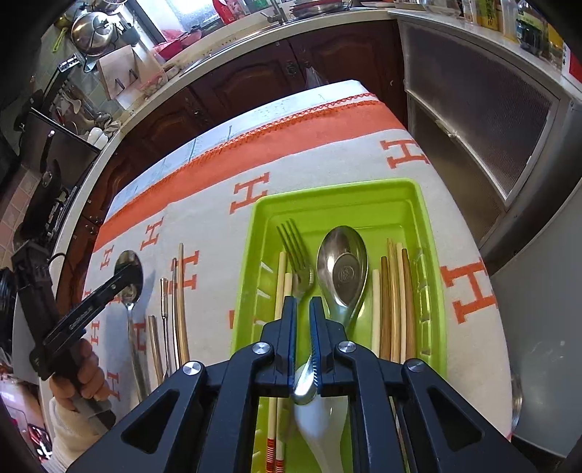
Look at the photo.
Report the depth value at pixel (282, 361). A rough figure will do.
75 mm
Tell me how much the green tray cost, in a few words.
Can't tell from the photo.
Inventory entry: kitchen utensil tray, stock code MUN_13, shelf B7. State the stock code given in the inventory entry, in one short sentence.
The stock code is MUN_13.
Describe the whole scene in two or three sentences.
A kitchen table with a white and orange patterned cloth holds a lime-green tray containing a fork, spoons and several thin sticks. More sticks and a spoon are to the left of the tray, where a hand holds a black gripper device, and the black fingers of another gripper reach in from the bottom. Dark wooden cabinets and a cluttered counter are in the background.
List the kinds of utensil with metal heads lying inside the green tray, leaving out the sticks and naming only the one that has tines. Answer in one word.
Fork
